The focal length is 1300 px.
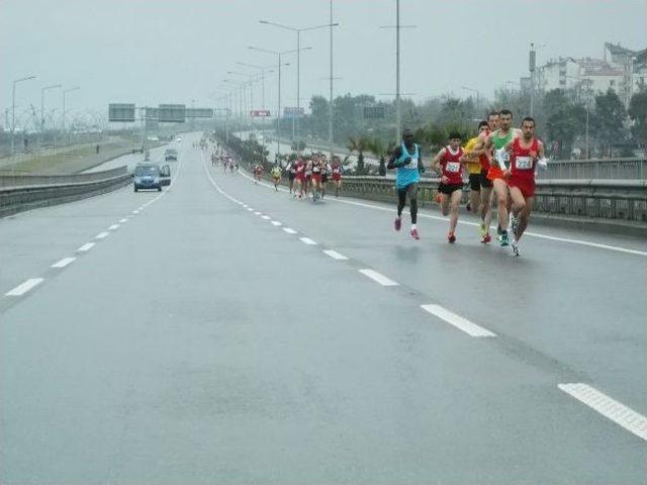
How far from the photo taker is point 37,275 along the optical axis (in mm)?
14797

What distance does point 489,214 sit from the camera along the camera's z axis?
1997 cm

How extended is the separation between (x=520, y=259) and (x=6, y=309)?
25.2 feet

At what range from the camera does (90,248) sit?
776 inches

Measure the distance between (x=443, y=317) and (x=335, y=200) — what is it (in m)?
39.6

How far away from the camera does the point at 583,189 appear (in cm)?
2575

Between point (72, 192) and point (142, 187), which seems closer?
point (72, 192)

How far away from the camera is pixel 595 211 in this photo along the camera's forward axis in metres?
24.9

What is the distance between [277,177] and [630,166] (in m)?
24.7

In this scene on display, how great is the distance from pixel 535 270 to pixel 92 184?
57.6 meters

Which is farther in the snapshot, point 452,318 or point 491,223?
point 491,223

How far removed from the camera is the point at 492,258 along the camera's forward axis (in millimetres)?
17062

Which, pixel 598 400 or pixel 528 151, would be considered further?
pixel 528 151

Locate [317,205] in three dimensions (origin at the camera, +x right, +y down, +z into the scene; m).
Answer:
(-0.18, -1.22, 42.84)

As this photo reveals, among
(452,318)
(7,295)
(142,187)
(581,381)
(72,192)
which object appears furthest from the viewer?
(142,187)

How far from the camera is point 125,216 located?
33656 mm

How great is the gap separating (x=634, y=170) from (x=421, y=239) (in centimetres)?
3483

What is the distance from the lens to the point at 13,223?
97.9 feet

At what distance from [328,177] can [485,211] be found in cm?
3348

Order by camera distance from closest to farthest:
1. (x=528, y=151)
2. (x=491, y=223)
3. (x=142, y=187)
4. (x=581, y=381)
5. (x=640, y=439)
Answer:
(x=640, y=439) < (x=581, y=381) < (x=528, y=151) < (x=491, y=223) < (x=142, y=187)

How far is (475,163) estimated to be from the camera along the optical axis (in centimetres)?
2059

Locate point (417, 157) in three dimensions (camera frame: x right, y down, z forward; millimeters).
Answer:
(1595, -1457, 22109)

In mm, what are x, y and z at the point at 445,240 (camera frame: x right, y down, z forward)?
(1981, -25, 21078)
